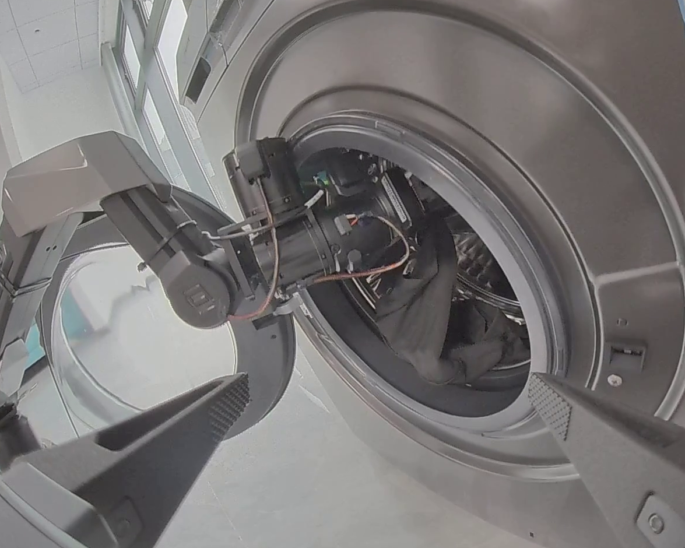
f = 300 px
Query: Depth of the point at (x=546, y=81) from the viewer?
1. 7.2 cm
2. 2.0 cm
3. 3.8 cm
Result: 1
Query: Compare the depth of the point at (x=475, y=202) and the point at (x=148, y=51). Which is farther?
1. the point at (x=475, y=202)
2. the point at (x=148, y=51)
Result: 2
Query: The point at (x=523, y=188) or the point at (x=554, y=83), farther from camera?
1. the point at (x=554, y=83)
2. the point at (x=523, y=188)
Result: 2
Query: How far is the point at (x=625, y=163) from me, looking through this camera?
1. 6.8 cm
2. 1.5 cm
3. 4.1 cm
4. 2.5 cm
Result: 1
Query: What depth does the camera see the point at (x=392, y=27) at?
1. 47.3 cm
2. 4.6 cm
3. 21.8 cm
4. 10.0 cm
Result: 4
Query: How far would I have to move to get from the point at (x=392, y=27) to the point at (x=475, y=202) in a straight line?
1. 17.8 cm
2. 8.9 cm
Result: 2
